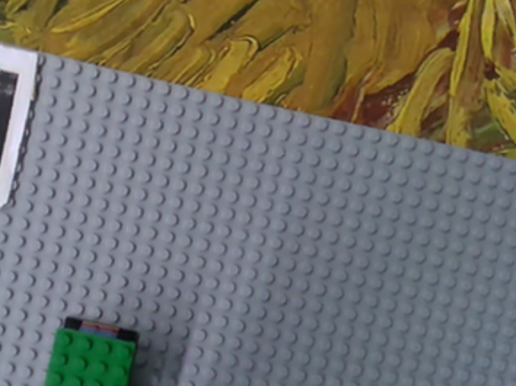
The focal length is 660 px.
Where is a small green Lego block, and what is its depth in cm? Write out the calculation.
Location: (94, 359)
Opposite edges: (48, 366), (128, 383)
Size in pixels = √((128 - 48)² + (383 - 366)²) = 82 px
Actual size ≈ 3.3 cm
Depth = focal length · actual size / size in pixels = 660 · 3.3 / 82 = 26.6 cm
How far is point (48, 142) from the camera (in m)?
0.289
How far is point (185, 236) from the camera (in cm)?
29.0
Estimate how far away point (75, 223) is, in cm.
29.0
